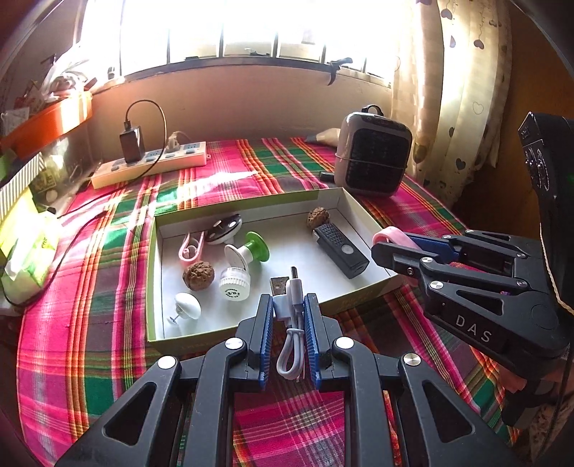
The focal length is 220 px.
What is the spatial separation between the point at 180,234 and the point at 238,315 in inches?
4.91

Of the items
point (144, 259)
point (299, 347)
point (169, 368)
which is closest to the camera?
point (169, 368)

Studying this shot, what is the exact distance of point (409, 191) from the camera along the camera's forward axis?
392 millimetres

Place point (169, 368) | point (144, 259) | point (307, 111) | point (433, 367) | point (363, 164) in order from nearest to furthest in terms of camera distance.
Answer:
1. point (169, 368)
2. point (433, 367)
3. point (144, 259)
4. point (363, 164)
5. point (307, 111)

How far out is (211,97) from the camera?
44.8cm

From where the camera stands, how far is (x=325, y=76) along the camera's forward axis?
477 mm

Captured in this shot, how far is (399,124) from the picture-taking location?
0.266 metres

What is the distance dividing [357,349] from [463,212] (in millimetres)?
1089

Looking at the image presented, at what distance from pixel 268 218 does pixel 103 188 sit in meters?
0.350

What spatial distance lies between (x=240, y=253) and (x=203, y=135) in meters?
0.470

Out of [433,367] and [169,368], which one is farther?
[433,367]

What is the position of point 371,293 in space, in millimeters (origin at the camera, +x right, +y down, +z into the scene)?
(77, 44, 187)

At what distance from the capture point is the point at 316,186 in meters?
0.346

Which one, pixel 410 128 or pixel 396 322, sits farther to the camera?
pixel 410 128

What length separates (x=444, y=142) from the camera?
62.2cm

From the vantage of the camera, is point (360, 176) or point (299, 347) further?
point (360, 176)

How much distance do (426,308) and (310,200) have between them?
208mm

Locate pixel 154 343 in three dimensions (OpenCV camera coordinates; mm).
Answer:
(-92, 69, 122)

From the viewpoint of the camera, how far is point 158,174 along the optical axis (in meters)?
0.350

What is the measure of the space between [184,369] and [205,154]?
39.0cm

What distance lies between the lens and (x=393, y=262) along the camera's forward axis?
13.4cm

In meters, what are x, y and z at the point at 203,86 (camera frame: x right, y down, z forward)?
(-0.210, -0.394, 0.422)

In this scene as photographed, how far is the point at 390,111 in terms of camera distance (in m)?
0.585
